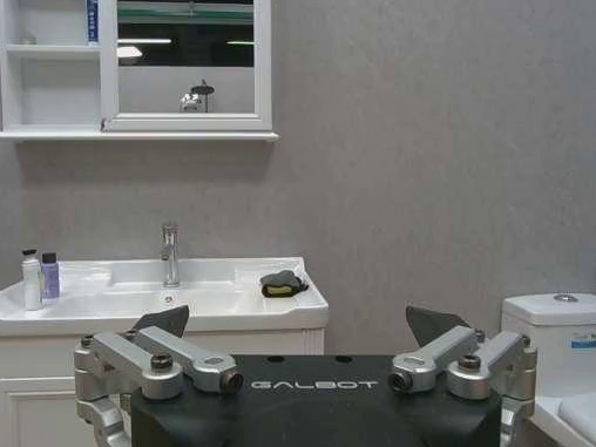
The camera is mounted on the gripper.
For this image, determine the depth of the spot at pixel column 354, row 302. Use meters. Roughly is fine. -> 1.5
Can you tell how far the spot at pixel column 254, row 83 is from the camera in meters? Roughly is fine. -> 1.3
As seen in the photo, which lies farther from the camera: the spot at pixel column 595, row 265 or the spot at pixel column 83, row 326? -> spot at pixel column 595, row 265
Which has the larger depth value, the spot at pixel column 86, row 33 or the spot at pixel column 560, row 263? -> spot at pixel column 560, row 263
The spot at pixel column 86, row 33 to the spot at pixel column 595, row 265, how far in meters? Roughly is fine. -> 1.8
